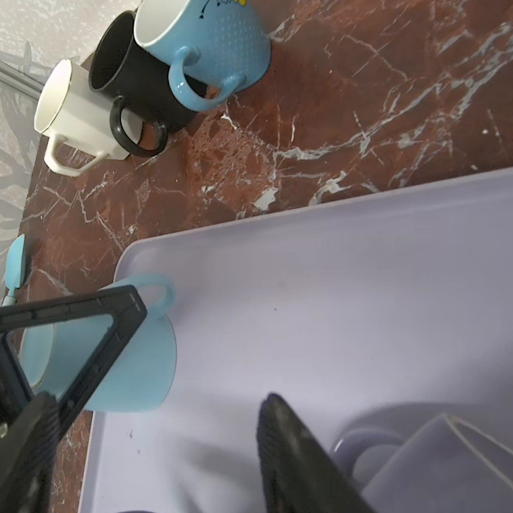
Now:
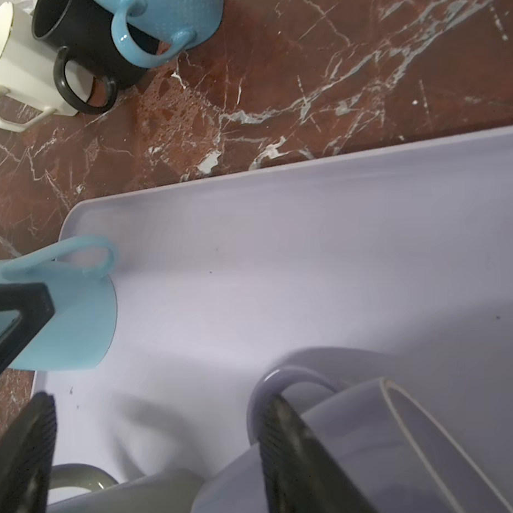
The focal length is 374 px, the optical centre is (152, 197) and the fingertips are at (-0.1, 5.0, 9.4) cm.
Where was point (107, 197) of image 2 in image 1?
[163, 236]
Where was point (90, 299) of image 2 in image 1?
[149, 338]
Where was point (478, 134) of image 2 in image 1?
out of view
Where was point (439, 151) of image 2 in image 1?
out of view
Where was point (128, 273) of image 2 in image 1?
[187, 311]
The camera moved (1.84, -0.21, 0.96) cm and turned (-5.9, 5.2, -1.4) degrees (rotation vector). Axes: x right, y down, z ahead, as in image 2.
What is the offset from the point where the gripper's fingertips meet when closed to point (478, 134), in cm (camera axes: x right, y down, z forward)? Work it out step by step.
Match in image 1: out of view, so can't triangulate
Depth ≈ 16.0 cm
Right of the camera ≈ 14.0 cm
Down from the camera ≈ -2.5 cm
From the fingertips = (right, down, depth) − fingertips = (14.0, -2.5, 16.0) − (-0.1, 5.0, 9.4) = (14.1, -7.5, 6.6) cm
Between the fingers? no
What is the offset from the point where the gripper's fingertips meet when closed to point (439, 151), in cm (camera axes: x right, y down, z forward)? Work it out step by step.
Match in image 1: out of view, so can't triangulate
Depth ≈ 17.4 cm
Right of the camera = (x − centre x) × depth ÷ focal length = (439 − 152) × 17.4 ÷ 374 = 13.4 cm
Down from the camera = (y − centre y) × depth ÷ focal length = (151 − 197) × 17.4 ÷ 374 = -2.1 cm
From the fingertips = (right, down, depth) − fingertips = (13.4, -2.1, 17.4) − (-0.1, 5.0, 9.4) = (13.5, -7.1, 8.0) cm
Between the fingers? no
